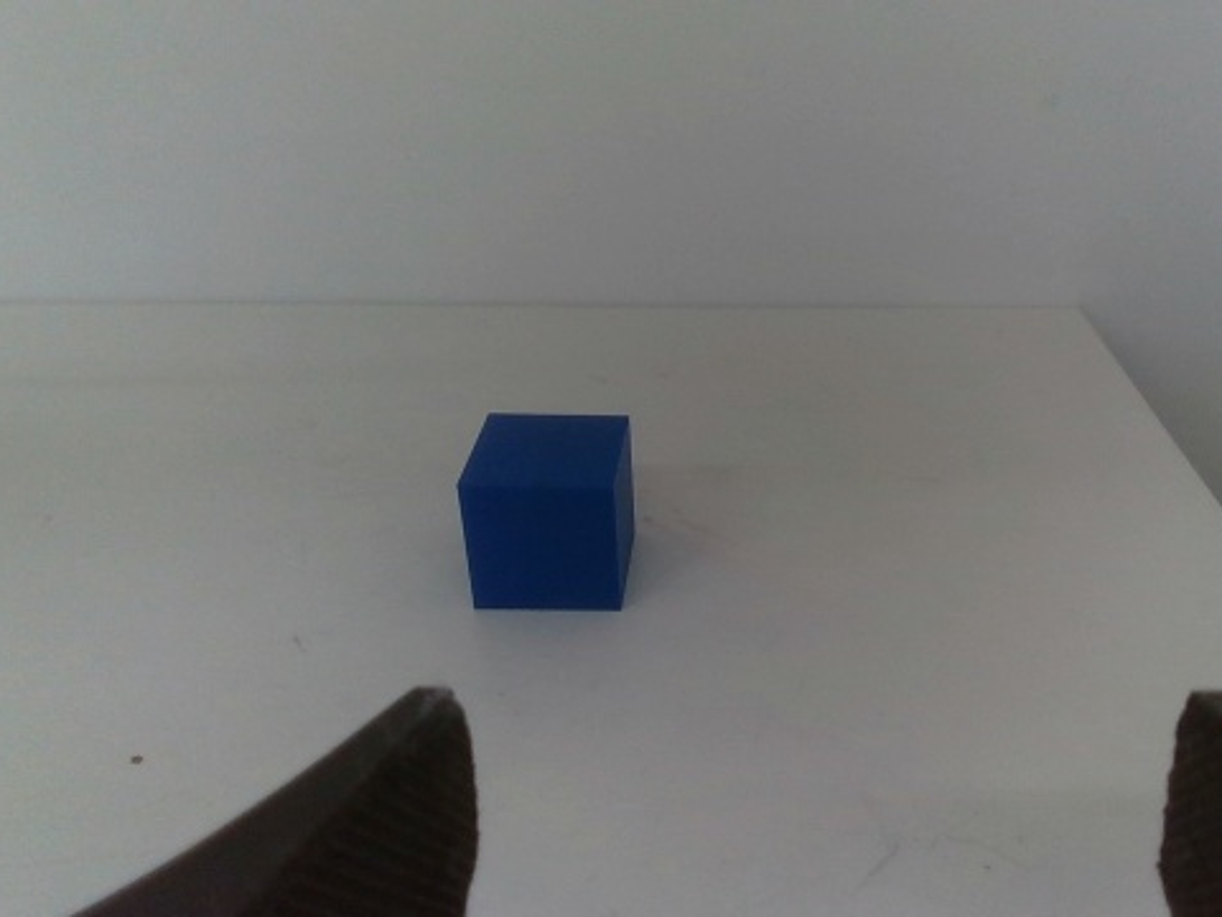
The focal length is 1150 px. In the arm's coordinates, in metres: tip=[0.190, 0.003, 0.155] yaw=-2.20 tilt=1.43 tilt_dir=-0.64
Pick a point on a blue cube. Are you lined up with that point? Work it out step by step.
Blue cube: pixel (546, 513)
Spot straight below the gripper: below the picture
Error right in the picture ~ -0.076 m
Error up in the picture ~ 0.240 m
Picture right, in the arm's axes = (cos(yaw), sin(yaw)) = (cos(-2.20), sin(-2.20)) = (-0.589, -0.808)
Picture up, in the arm's axes = (-sin(yaw), cos(yaw)) = (0.808, -0.589)
Move = error right * picture right + error up * picture up = -0.076 * (-0.589, -0.808) + 0.240 * (0.808, -0.589) = (0.239, -0.080) m
New position = tip + move = (0.190, 0.003) + (0.239, -0.080) = (0.429, -0.077) m
Distance to move = sqrt(0.239**2 + (-0.080)**2) = 0.252 m
Lined up (within 0.02 m)? 0.252 >= 0.02, so no
